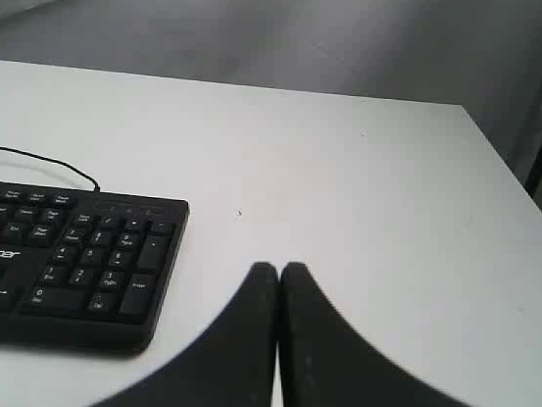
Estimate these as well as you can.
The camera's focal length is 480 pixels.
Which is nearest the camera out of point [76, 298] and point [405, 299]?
Point [76, 298] sits closer.
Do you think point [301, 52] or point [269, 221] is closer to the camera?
Point [269, 221] is in front.
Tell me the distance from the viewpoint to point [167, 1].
Close to 80 cm.
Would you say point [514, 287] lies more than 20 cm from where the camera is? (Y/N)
Y
